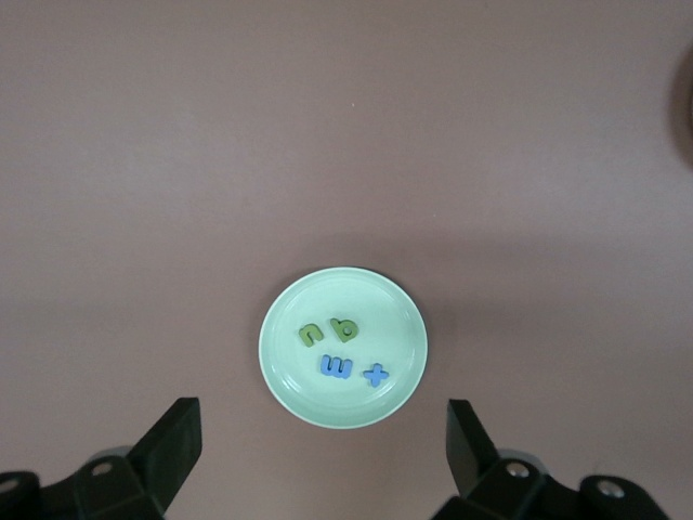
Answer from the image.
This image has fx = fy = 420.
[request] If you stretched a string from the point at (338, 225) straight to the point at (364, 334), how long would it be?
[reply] 0.137 metres
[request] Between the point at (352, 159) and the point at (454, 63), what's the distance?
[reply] 0.162 metres
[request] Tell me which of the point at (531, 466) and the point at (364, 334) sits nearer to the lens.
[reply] the point at (531, 466)
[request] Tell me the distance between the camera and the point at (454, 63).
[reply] 0.484 metres
